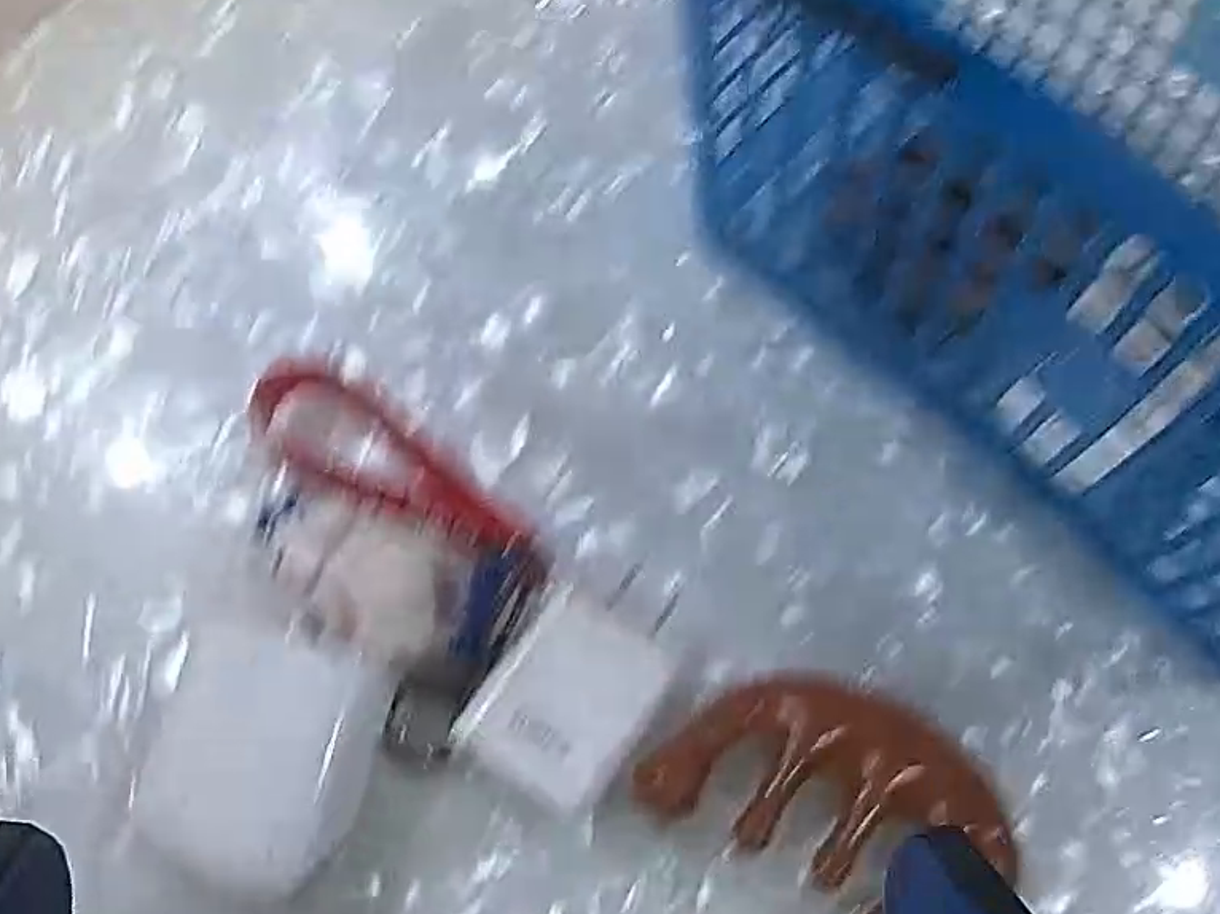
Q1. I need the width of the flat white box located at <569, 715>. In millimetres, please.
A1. 37 mm.

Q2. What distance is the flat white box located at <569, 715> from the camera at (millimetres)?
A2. 223 mm.

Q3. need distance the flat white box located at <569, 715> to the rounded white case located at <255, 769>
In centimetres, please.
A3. 7.3 cm.

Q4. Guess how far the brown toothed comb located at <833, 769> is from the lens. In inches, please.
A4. 8.7 in.

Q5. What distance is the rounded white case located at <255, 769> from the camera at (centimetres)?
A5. 21.7 cm.

